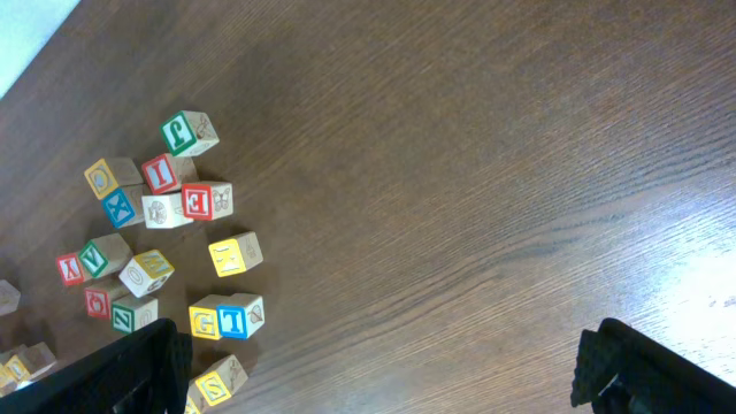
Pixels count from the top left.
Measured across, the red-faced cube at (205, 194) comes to 4.1 centimeters.
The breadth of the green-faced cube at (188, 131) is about 4.1 centimeters.
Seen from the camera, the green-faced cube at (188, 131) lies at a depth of 31.4 centimeters.
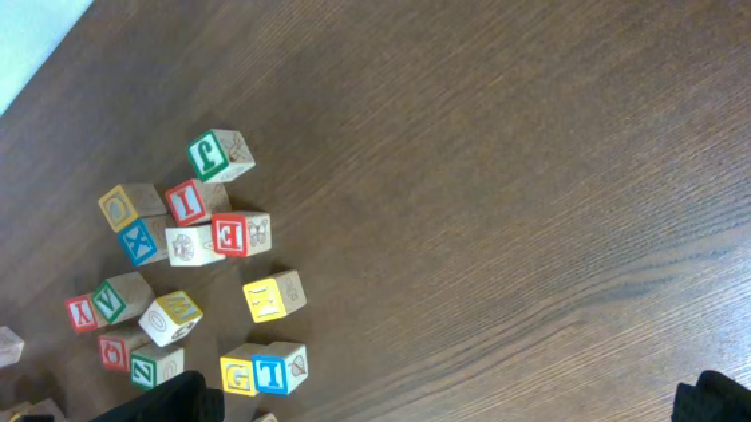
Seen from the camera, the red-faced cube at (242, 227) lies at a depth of 32.1 centimeters.
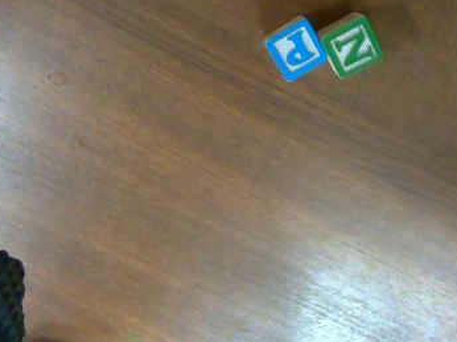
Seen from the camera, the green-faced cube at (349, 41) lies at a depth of 26.4 centimeters.
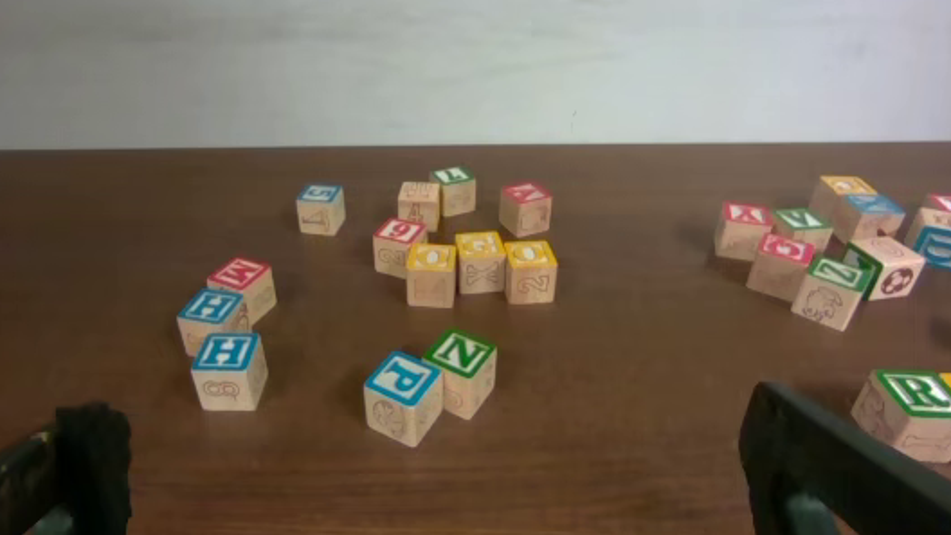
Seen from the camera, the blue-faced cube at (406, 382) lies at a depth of 29.2 centimeters.
